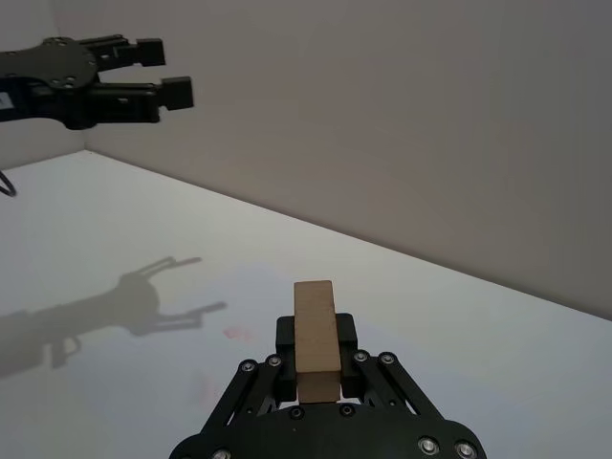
Looking at this photo, what's the depth of the point at column 224, row 338? Round it. Don't use digits.
=> thirty-two centimetres
So how far away from us is the point at column 370, row 342 in this picture? Round it. Don't use digits.
=> thirty-three centimetres
From this vantage point, how far off is the point at column 381, row 345? Round it. Don't use digits.
=> thirty-three centimetres
Give the range difference of the point at column 409, row 251 relative to the point at column 560, row 333. Round it. Don't use digits.
=> eleven centimetres
What's the 3D distance the point at column 43, row 165 to the point at column 168, row 137? Round it. Don't use digits.
=> twenty-three centimetres
Is the camera more than 30 centimetres away from the point at column 168, row 137?
=> yes
the camera and the point at column 43, row 165 more than 41 centimetres apart?
=> yes
